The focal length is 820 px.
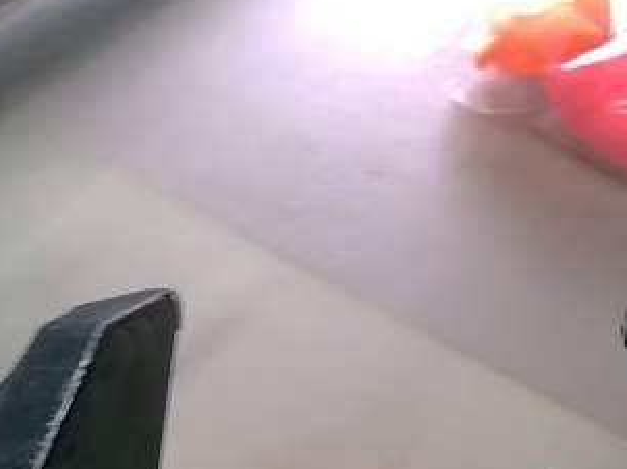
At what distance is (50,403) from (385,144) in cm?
38.0

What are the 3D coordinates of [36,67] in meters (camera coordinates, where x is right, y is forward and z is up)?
(-0.156, 0.479, 0.095)

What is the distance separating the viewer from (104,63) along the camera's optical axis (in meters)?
0.485

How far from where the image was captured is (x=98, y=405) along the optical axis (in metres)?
0.071

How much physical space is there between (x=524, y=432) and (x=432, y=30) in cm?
28.4

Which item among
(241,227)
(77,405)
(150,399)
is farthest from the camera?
(241,227)

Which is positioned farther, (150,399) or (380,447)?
(380,447)

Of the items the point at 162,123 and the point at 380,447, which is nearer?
the point at 380,447

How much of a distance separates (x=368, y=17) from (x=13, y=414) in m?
0.482

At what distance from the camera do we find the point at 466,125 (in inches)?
17.65

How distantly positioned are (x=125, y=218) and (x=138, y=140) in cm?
5.8

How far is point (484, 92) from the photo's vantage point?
0.435 metres

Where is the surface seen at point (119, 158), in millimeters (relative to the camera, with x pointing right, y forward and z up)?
(-97, 426, 38)

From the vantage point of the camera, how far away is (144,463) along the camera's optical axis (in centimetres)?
8.4

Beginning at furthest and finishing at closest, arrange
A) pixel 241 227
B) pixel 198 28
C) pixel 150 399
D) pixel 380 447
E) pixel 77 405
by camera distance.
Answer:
pixel 198 28, pixel 241 227, pixel 380 447, pixel 150 399, pixel 77 405

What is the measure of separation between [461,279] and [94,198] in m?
0.181

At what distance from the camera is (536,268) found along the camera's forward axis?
0.376 meters

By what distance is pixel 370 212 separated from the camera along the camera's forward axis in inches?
15.77

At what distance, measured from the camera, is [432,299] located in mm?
362

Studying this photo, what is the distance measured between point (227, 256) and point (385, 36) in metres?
0.200

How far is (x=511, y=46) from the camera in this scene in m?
0.408

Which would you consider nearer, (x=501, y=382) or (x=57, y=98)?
(x=501, y=382)

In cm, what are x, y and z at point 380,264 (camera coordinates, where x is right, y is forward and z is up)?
(3.2, 37.7, -1.4)
